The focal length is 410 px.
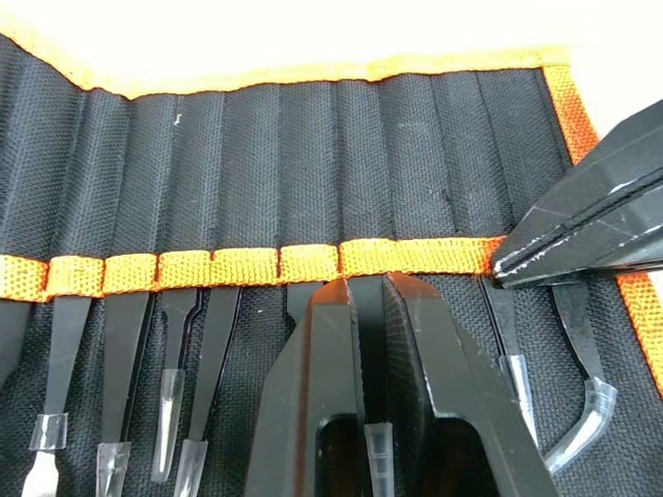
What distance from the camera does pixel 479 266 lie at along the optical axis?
0.107 m

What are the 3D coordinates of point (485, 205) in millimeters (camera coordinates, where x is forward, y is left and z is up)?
(115, -43, 12)

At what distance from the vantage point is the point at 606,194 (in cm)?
9.6

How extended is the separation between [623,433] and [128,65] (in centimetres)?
17.8

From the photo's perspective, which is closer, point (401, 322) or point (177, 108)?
point (401, 322)

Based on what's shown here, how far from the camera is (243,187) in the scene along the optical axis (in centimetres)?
11.8

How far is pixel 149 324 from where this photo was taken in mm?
102

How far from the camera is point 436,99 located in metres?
0.131

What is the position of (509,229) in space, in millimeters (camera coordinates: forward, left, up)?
(112, -49, 5)

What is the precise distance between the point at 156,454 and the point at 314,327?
0.176ft

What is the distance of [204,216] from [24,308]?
0.159 feet

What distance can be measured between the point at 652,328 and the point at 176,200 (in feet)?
0.427

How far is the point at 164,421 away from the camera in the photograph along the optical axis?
9.3cm

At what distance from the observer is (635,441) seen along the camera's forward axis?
0.091 m

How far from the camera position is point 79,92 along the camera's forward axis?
0.125 metres

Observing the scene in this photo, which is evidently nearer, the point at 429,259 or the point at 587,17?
the point at 429,259

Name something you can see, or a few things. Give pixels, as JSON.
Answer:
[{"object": "tweezers", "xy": [376, 436]}]

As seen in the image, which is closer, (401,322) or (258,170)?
(401,322)
